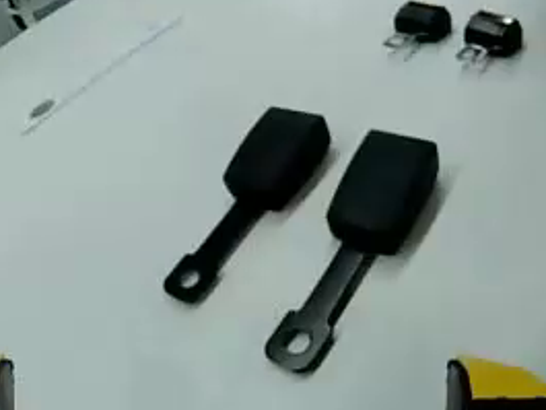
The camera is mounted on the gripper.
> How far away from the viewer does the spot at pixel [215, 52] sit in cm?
49.8 cm
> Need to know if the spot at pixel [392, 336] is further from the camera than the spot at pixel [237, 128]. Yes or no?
no
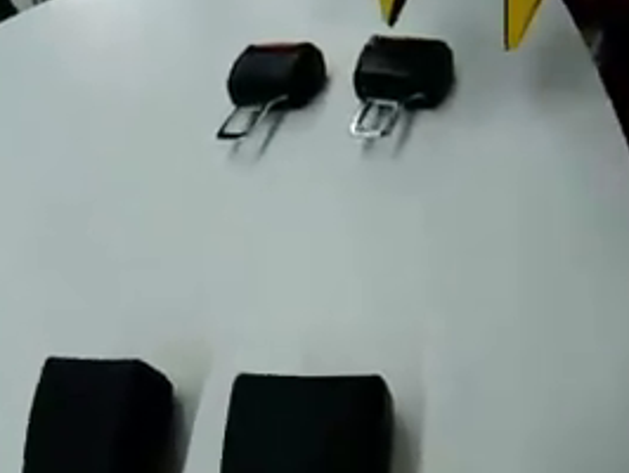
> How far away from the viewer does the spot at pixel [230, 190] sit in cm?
24.1 cm
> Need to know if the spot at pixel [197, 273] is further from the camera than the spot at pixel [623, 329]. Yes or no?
yes
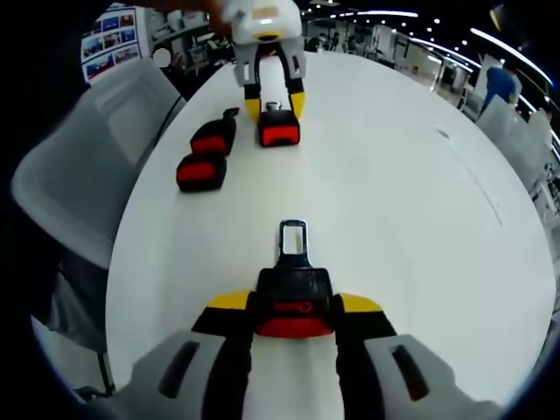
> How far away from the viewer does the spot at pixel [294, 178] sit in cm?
19.0 cm
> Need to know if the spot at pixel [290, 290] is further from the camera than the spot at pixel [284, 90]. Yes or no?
no
